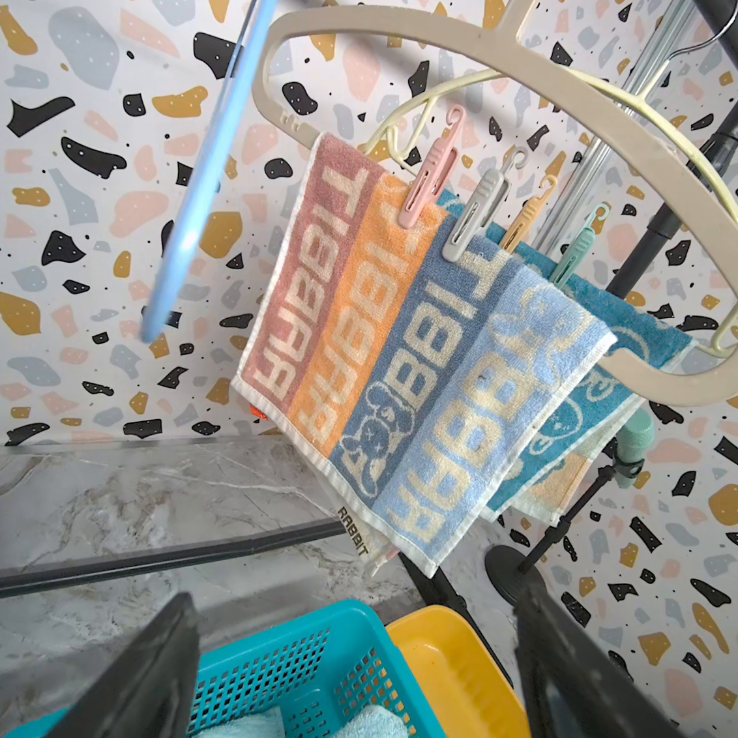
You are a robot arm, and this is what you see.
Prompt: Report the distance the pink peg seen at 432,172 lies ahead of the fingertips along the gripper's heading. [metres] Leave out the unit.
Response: 0.246

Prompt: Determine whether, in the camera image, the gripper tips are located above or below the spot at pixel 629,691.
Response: above

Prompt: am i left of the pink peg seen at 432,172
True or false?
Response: true

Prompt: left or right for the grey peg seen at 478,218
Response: right

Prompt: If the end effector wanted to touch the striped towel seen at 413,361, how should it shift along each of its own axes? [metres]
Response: right by 0.042; down by 0.056; forward by 0.224

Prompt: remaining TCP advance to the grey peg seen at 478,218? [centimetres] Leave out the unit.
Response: 22.1

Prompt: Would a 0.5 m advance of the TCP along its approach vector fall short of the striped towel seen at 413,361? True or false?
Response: false

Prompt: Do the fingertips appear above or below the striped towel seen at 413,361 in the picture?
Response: below

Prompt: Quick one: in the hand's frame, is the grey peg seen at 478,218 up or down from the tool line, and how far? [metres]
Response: up by 0.040

